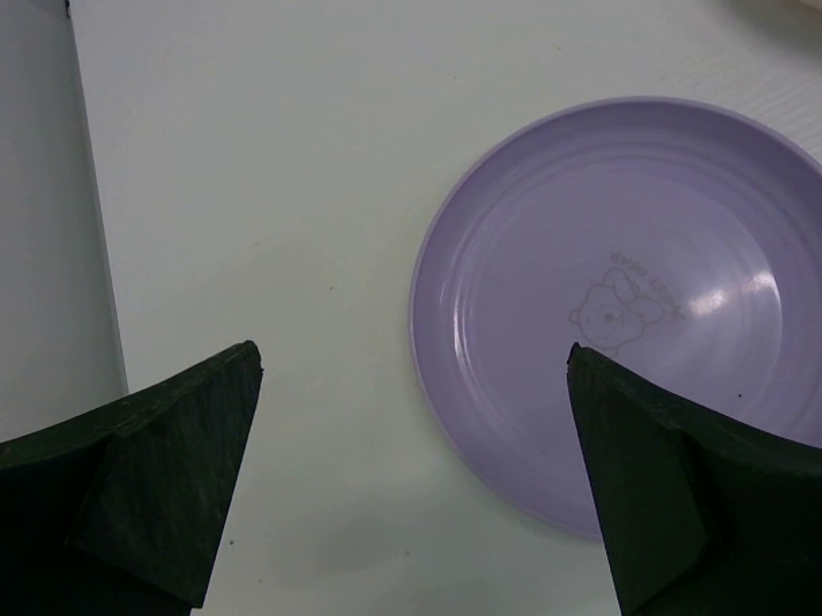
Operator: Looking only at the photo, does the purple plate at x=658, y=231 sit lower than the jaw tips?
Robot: No.
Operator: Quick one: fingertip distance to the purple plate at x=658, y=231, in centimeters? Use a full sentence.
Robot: The purple plate at x=658, y=231 sits 15.7 centimeters from the gripper's fingertips.
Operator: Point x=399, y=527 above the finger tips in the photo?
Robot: No.
